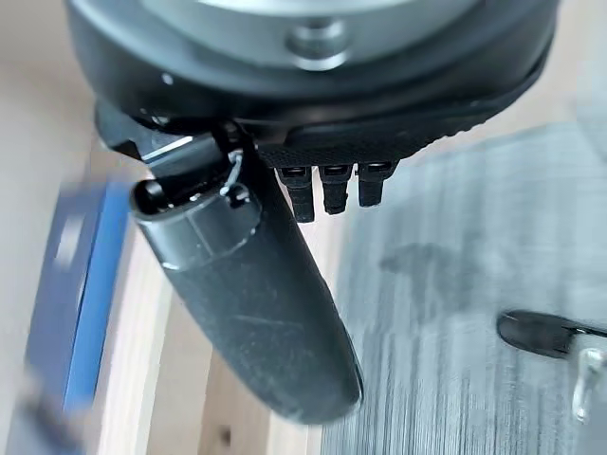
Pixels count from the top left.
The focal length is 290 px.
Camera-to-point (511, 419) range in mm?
459
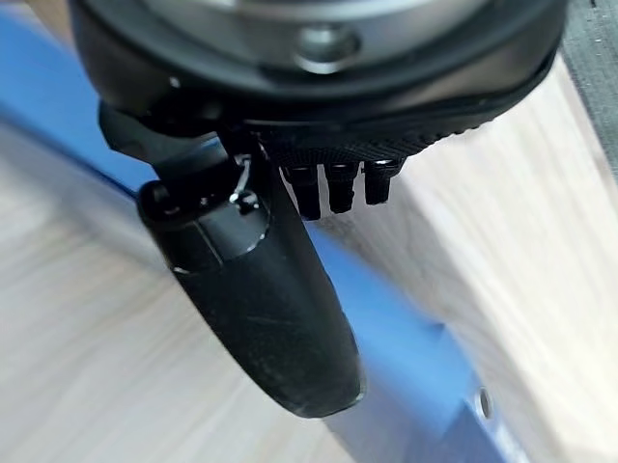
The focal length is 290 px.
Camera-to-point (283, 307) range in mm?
70
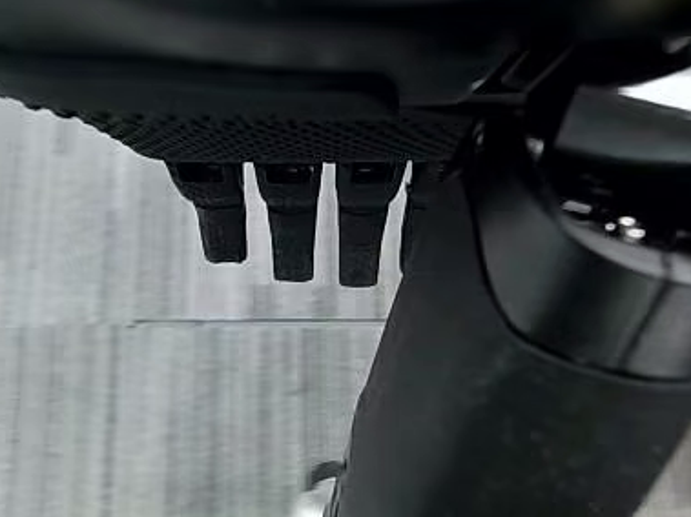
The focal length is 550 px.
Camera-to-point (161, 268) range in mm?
606
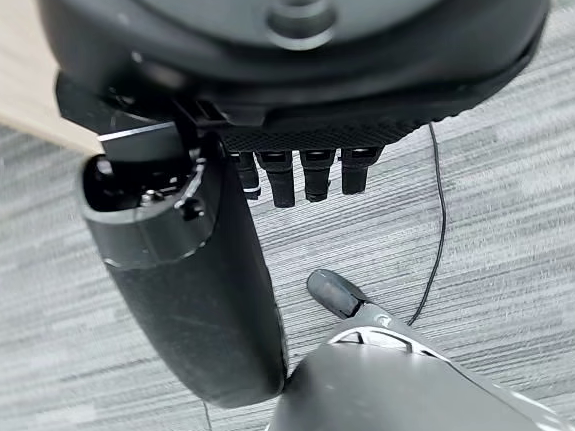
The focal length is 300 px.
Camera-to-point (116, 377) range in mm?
661
